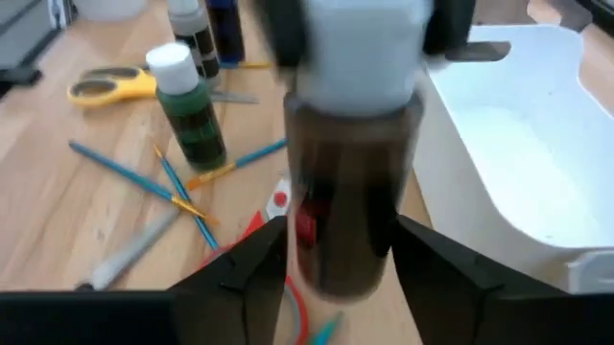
- Estimate the vertical offset, in the gripper's frame, from the end-effector axis to the white cap near (169, 58). Round it.
- Estimate: 6 centimeters up.
- can u tell if the white cap near (169, 58) is left or right of gripper
- From what I can see, left.
- How far away along the pointing direction is the white cap near (169, 58) from the gripper fingertips? Round it.
- About 10 centimeters along the axis.
